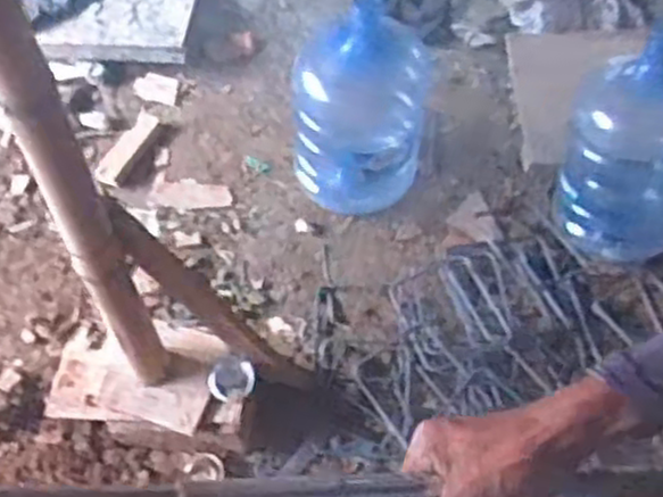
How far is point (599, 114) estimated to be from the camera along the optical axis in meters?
1.720

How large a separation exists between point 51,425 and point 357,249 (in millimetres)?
769

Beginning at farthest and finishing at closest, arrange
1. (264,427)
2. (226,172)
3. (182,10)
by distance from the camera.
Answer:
(182,10), (226,172), (264,427)

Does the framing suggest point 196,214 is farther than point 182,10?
No

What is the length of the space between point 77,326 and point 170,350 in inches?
12.18

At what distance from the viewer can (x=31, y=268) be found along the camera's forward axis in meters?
1.926

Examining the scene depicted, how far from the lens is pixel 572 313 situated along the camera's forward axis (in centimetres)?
186.2

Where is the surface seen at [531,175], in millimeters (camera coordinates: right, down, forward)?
(470, -171, 2059)

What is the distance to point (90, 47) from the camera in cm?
224.4

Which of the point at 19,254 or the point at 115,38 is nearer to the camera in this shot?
the point at 19,254

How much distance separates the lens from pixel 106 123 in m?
2.194

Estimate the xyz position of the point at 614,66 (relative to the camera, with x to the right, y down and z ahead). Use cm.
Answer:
(53.9, -34.6, 168.3)

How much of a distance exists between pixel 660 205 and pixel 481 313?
16.98 inches

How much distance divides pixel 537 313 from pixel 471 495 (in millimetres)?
1364

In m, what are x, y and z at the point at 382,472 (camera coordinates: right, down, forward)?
(0.101, 0.442, 1.690)

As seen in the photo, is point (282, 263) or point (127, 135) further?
point (127, 135)

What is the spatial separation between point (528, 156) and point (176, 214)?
32.98 inches

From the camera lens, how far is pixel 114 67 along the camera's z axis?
228.9 centimetres

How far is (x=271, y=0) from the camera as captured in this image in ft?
8.268

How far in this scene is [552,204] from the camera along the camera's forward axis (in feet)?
6.678

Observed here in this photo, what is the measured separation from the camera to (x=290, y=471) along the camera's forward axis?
1.677 m

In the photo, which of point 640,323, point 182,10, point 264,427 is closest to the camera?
point 264,427

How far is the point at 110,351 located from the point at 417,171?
2.568 ft
